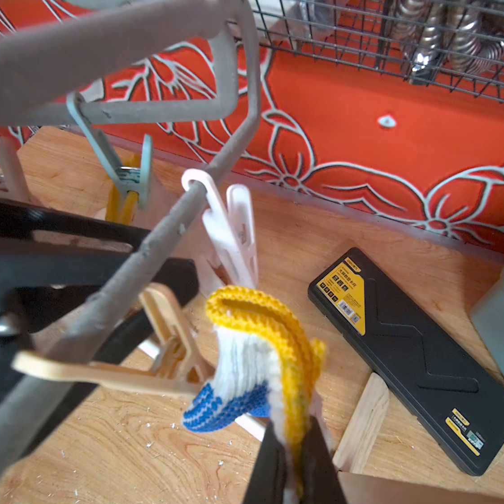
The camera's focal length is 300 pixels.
**Question:** Set the gripper width for the black case: how wide is it? Round it.
**Answer:** 9 centimetres

**Question:** how far away is the black case from the camera in this shot
Round it.
**Answer:** 34 centimetres

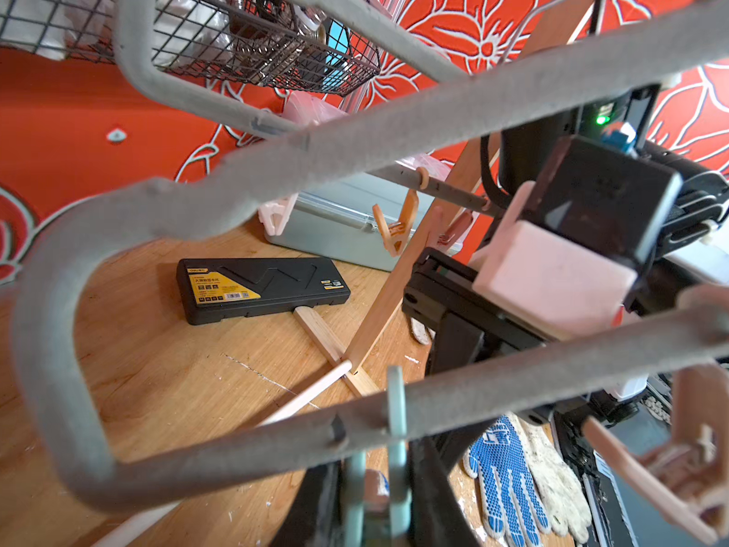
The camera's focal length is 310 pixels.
**Question:** how far away is the black case from the camera in this shot
Round it.
**Answer:** 44 centimetres

